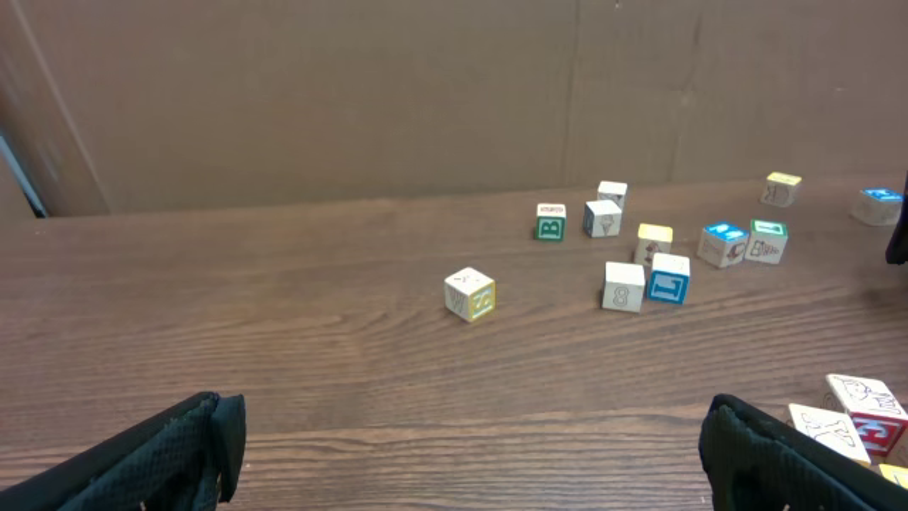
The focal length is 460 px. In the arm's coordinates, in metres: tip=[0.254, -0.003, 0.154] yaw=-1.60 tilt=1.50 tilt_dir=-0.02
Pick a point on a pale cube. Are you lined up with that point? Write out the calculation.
Pale cube: pixel (626, 277)
Where the gripper would land if lowered straight down: below the image
Error right in the image ~ 0.135 m
Error up in the image ~ 0.253 m
Image right, in the arm's axes = (cos(yaw), sin(yaw)) = (cos(-1.60), sin(-1.60)) = (-0.029, -1.000)
Image up, in the arm's axes = (-sin(yaw), cos(yaw)) = (1.000, -0.029)
Move = error right * image right + error up * image up = 0.135 * (-0.029, -1.000) + 0.253 * (1.000, -0.029) = (0.249, -0.142) m
Goal = tip + move = (0.254, -0.003) + (0.249, -0.142) = (0.503, -0.145) m
Length of the move = sqrt(0.249**2 + (-0.142)**2) = 0.287 m
Lined up (within 0.02 m)? 0.287 >= 0.02, so no
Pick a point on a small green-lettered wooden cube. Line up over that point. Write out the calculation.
Small green-lettered wooden cube: pixel (768, 242)
Where the gripper would land if lowered straight down: below the image
Error right in the image ~ 0.289 m
Error up in the image ~ 0.317 m
Image right, in the arm's axes = (cos(yaw), sin(yaw)) = (cos(-1.60), sin(-1.60)) = (-0.029, -1.000)
Image up, in the arm's axes = (-sin(yaw), cos(yaw)) = (1.000, -0.029)
Move = error right * image right + error up * image up = 0.289 * (-0.029, -1.000) + 0.317 * (1.000, -0.029) = (0.309, -0.298) m
Goal = tip + move = (0.254, -0.003) + (0.309, -0.298) = (0.563, -0.301) m
Length of the move = sqrt(0.309**2 + (-0.298)**2) = 0.429 m
Lined up to begin with (within 0.02 m)? 0.429 >= 0.02, so no
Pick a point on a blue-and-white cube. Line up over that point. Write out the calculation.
Blue-and-white cube: pixel (670, 277)
Where the gripper would land if lowered straight down: below the image
Error right in the image ~ 0.173 m
Error up in the image ~ 0.257 m
Image right, in the arm's axes = (cos(yaw), sin(yaw)) = (cos(-1.60), sin(-1.60)) = (-0.029, -1.000)
Image up, in the arm's axes = (-sin(yaw), cos(yaw)) = (1.000, -0.029)
Move = error right * image right + error up * image up = 0.173 * (-0.029, -1.000) + 0.257 * (1.000, -0.029) = (0.252, -0.180) m
Goal = tip + move = (0.254, -0.003) + (0.252, -0.180) = (0.506, -0.183) m
Length of the move = sqrt(0.252**2 + (-0.180)**2) = 0.310 m
Lined up to begin with (within 0.02 m)? 0.310 >= 0.02, so no
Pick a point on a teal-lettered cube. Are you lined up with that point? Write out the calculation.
Teal-lettered cube: pixel (549, 212)
Where the gripper would land if lowered straight down: below the image
Error right in the image ~ 0.093 m
Error up in the image ~ 0.381 m
Image right, in the arm's axes = (cos(yaw), sin(yaw)) = (cos(-1.60), sin(-1.60)) = (-0.029, -1.000)
Image up, in the arm's axes = (-sin(yaw), cos(yaw)) = (1.000, -0.029)
Move = error right * image right + error up * image up = 0.093 * (-0.029, -1.000) + 0.381 * (1.000, -0.029) = (0.378, -0.104) m
Goal = tip + move = (0.254, -0.003) + (0.378, -0.104) = (0.632, -0.107) m
Length of the move = sqrt(0.378**2 + (-0.104)**2) = 0.392 m
Lined up (within 0.02 m)? 0.392 >= 0.02, so no
